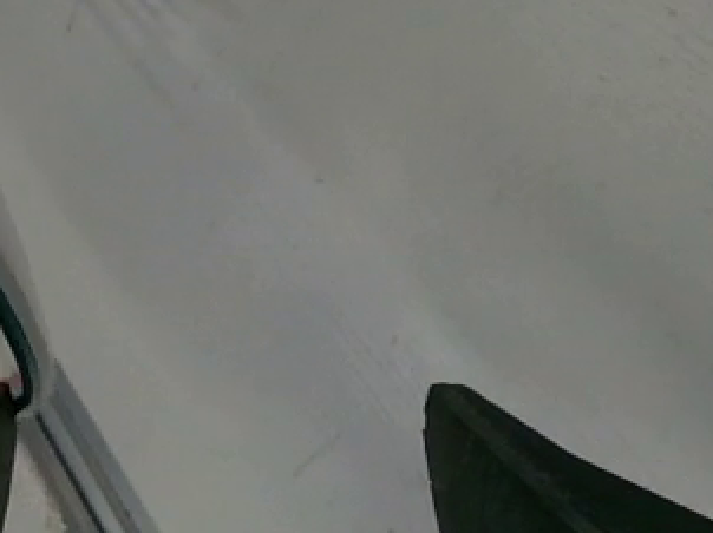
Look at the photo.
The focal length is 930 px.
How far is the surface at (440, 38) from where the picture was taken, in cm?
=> 37.7
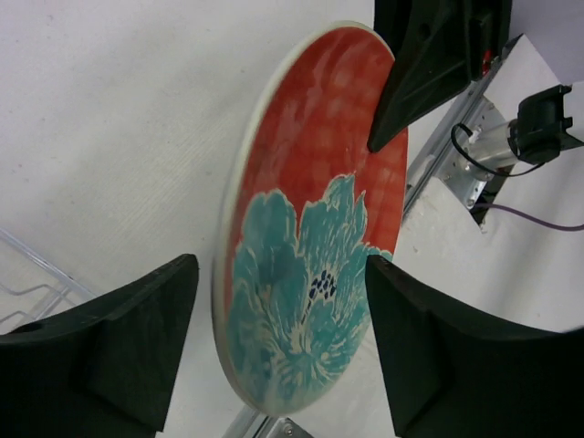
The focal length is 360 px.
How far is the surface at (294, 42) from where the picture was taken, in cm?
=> 48.9
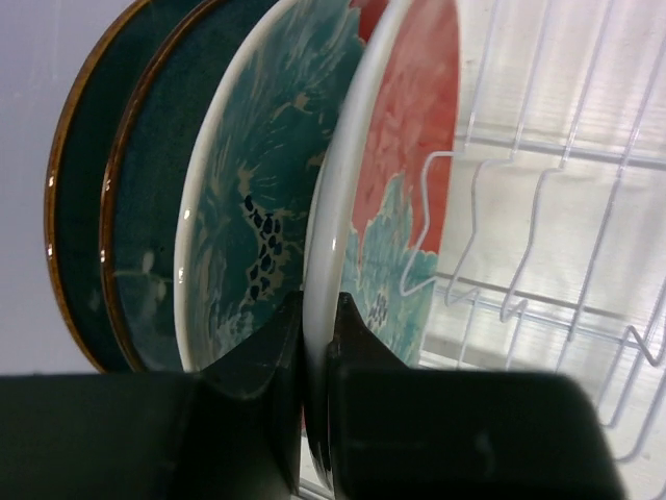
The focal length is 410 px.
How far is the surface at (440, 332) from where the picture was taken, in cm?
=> 31.6
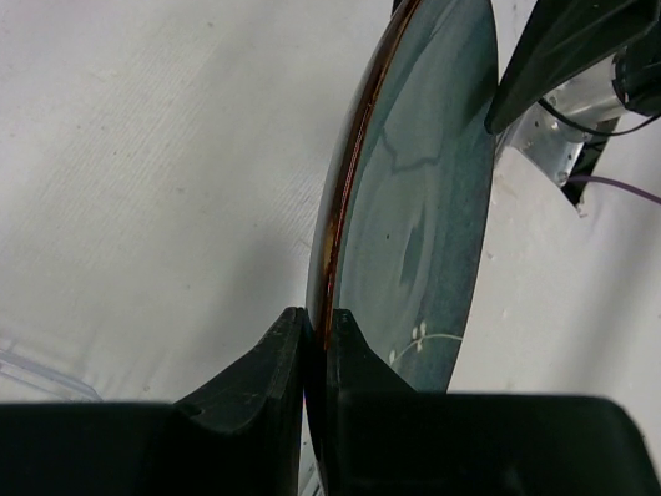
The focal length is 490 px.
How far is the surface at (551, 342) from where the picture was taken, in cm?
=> 54.5
